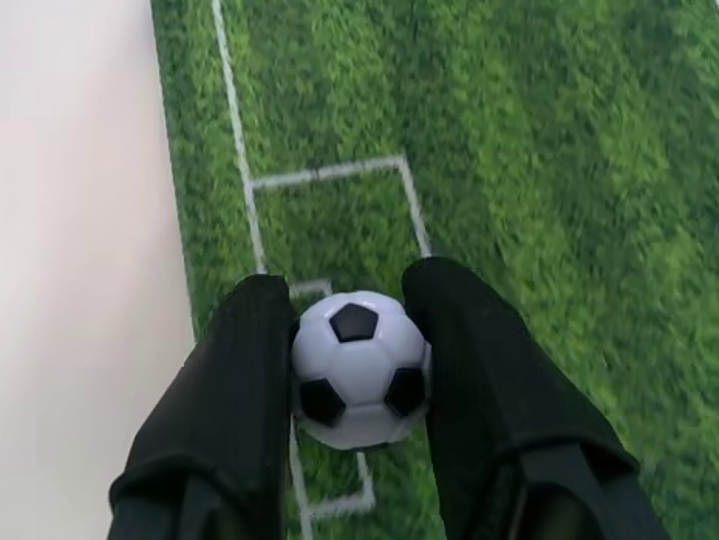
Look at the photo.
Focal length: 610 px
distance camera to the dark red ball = Not in this picture
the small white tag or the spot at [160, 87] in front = Small white tag not visible
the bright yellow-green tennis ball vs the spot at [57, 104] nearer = Bright yellow-green tennis ball not found
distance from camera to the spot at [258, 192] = 11.6 cm
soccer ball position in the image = [359, 367]
